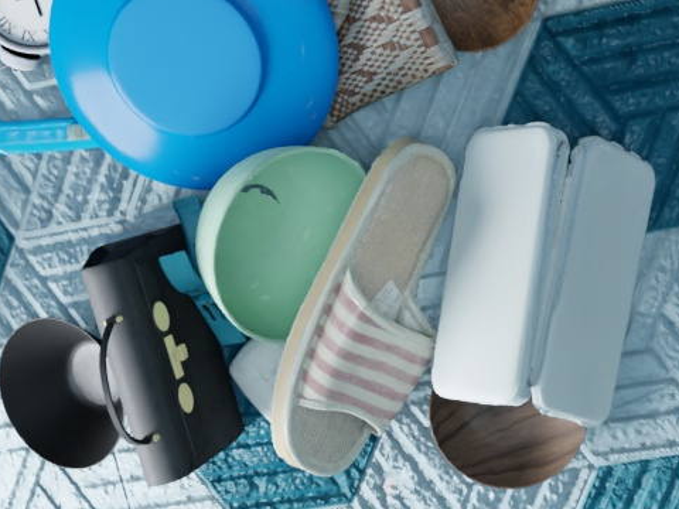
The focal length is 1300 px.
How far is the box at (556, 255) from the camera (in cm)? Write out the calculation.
Opposite edges: (552, 126), (498, 407)
True size parallel to the image plane ≈ 21.2 cm
Size in the image = √((552 - 498)² + (407 - 126)²) = 286 px
Distance = focal length × true size / size in the image = 1300 × 21.2 / 286 = 96.4 cm
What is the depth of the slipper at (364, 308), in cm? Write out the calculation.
Opposite edges: (443, 152), (298, 469)
True size parallel to the image plane ≈ 25.9 cm
Size in the image = √((443 - 298)² + (469 - 152)²) = 349 px
Distance = focal length × true size / size in the image = 1300 × 25.9 / 349 = 96.5 cm
